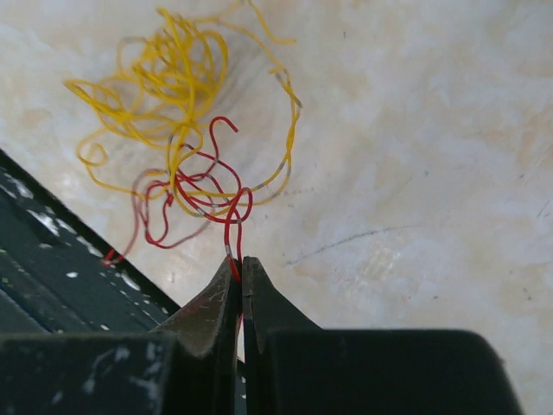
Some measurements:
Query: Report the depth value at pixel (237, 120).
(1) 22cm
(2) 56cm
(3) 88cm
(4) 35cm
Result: 1
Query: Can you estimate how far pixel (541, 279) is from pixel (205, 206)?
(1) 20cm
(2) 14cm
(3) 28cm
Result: 1
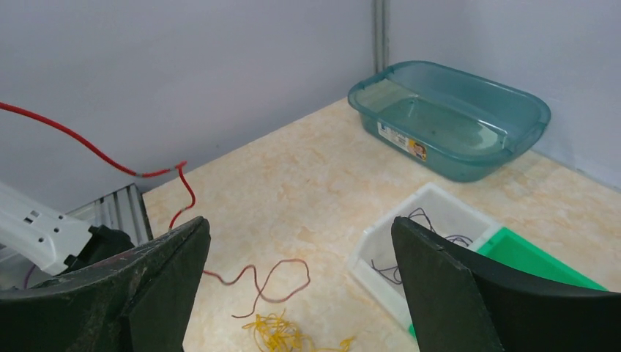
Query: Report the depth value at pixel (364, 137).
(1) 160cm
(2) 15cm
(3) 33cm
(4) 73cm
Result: 4
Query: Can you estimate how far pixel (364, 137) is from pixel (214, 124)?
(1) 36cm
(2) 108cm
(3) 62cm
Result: 1
